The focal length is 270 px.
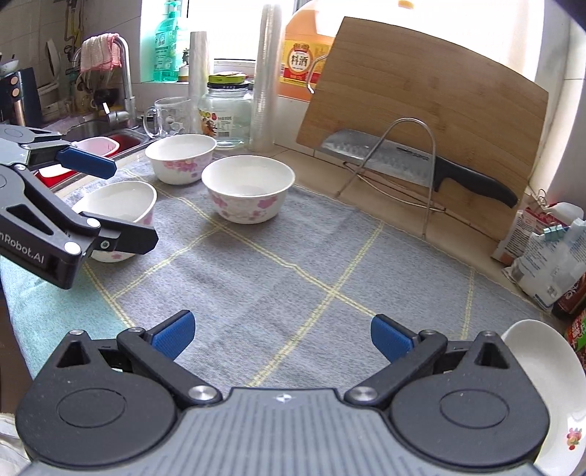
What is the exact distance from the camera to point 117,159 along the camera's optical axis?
1.469ft

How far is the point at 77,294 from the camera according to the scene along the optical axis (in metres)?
0.215

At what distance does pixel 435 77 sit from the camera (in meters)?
0.284

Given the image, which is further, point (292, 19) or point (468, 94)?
point (292, 19)

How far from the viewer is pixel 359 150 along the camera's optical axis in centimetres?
35.9

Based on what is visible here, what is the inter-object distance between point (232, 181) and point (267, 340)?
222mm

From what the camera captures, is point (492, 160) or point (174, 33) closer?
point (492, 160)

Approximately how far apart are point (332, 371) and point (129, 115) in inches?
29.79

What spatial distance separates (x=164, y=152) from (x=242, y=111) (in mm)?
173

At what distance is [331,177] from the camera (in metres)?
0.451

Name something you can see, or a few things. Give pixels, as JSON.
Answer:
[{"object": "stacked plates", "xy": [549, 385]}]

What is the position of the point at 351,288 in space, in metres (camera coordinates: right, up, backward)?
(0.068, -0.037, -0.266)

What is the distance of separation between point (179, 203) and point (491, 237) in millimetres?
506

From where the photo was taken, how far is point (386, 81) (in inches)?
12.63

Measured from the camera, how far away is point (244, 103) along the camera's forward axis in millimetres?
460

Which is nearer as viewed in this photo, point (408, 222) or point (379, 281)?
point (379, 281)

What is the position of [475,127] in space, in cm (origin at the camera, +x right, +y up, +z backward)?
(26.2, 16.9, -27.5)

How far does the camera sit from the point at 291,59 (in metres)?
0.427
